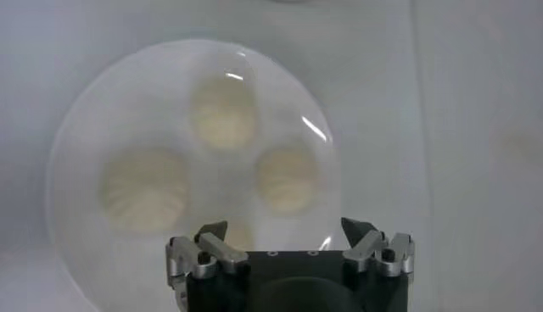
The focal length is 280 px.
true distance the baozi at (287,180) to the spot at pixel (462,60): 44.4 centimeters.
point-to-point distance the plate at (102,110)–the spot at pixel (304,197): 24.3 centimeters.
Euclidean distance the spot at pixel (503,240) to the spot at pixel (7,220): 73.0 centimeters.
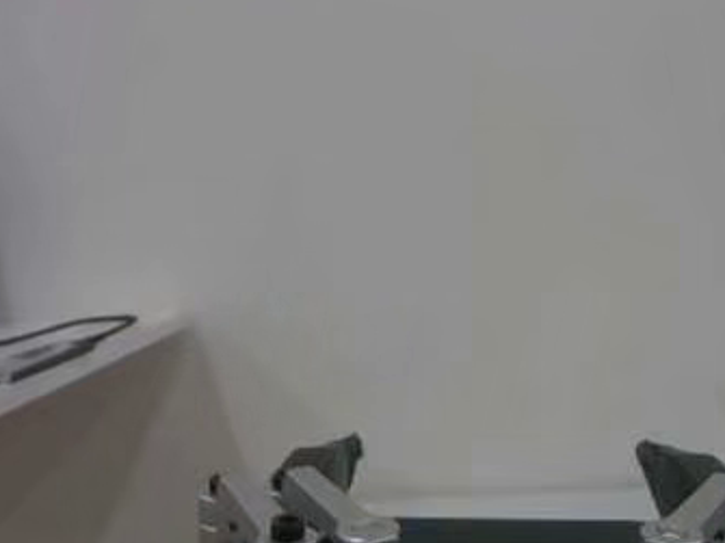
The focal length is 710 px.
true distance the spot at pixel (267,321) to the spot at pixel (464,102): 28.9 centimeters.
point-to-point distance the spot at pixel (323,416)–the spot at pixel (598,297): 29.9 centimeters.
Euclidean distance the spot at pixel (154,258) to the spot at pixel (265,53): 23.3 centimeters.
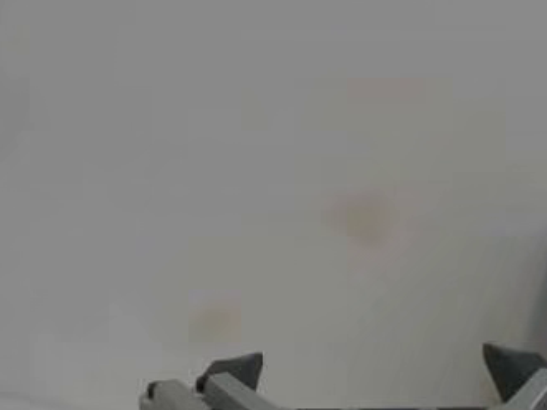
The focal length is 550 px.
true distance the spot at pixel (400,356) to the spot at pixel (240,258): 24.9 centimeters.
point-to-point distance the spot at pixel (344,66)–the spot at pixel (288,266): 26.5 centimeters.
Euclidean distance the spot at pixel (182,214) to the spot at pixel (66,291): 16.7 centimeters.
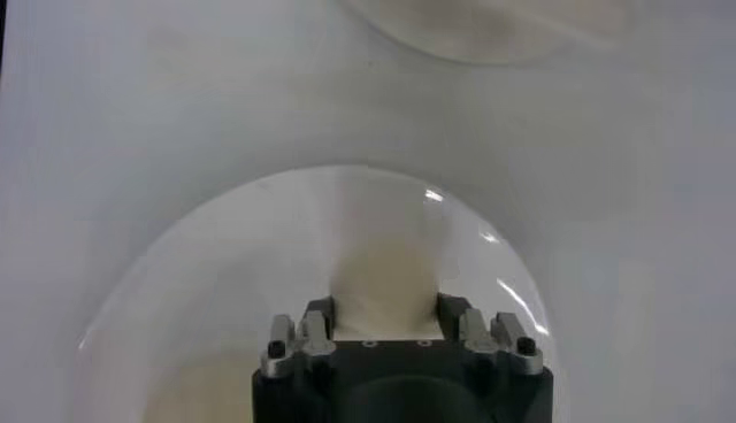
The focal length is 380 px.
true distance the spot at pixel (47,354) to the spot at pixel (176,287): 8.6 centimeters.
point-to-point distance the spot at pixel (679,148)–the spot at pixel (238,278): 37.2 centimeters.
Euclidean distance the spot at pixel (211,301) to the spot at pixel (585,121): 31.0 centimeters.
